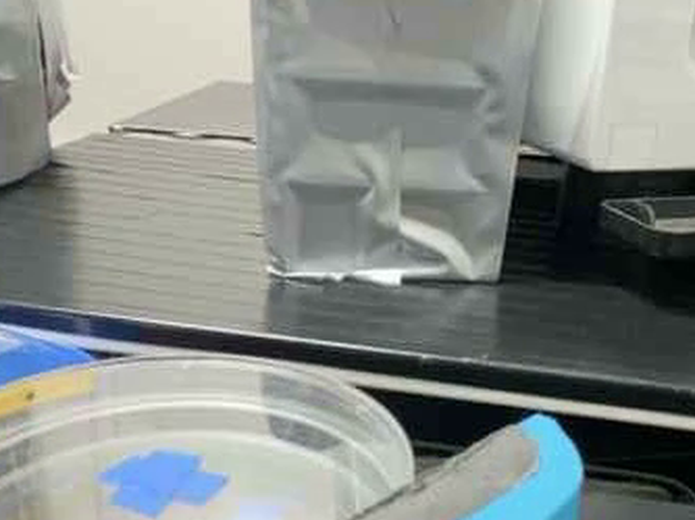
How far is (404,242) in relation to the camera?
330mm

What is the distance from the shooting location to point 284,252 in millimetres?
333

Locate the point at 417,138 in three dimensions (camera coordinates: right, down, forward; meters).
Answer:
(0.024, -0.042, 0.318)

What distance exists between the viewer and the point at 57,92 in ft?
1.650

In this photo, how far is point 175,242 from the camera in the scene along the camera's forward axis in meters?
0.376

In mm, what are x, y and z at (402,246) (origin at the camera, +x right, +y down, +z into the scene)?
(20, -5, 331)

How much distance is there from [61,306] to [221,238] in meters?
0.088

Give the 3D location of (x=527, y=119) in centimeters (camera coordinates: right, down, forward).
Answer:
(7.2, -5.6, 36.2)

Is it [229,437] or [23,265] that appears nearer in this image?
[229,437]

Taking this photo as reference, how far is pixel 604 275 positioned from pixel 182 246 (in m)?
0.167

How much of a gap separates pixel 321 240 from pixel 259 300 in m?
0.034

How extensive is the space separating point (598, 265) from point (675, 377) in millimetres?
100

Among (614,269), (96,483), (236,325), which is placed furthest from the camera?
(614,269)

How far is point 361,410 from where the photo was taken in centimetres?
18.1

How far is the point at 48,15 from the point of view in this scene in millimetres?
466

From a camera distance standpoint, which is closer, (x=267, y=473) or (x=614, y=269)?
(x=267, y=473)

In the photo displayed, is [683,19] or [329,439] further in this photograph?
[683,19]

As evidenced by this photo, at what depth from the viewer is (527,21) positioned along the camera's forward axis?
0.992 ft

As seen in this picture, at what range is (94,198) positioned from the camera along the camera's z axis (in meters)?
0.434

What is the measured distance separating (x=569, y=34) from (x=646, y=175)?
2.58 inches

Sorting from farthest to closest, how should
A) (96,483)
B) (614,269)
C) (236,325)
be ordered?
(614,269)
(236,325)
(96,483)

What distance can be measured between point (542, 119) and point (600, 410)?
136 mm

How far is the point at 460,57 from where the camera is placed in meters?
0.308
